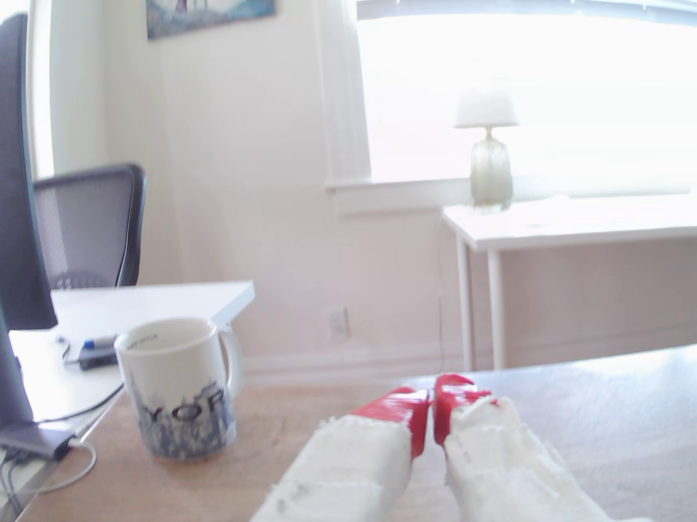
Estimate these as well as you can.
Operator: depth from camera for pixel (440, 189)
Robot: 7.7 feet
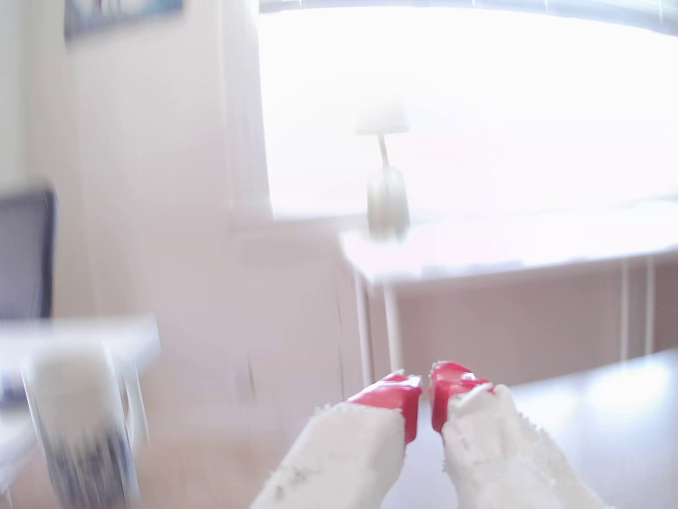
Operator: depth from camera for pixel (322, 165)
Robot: 7.7 feet
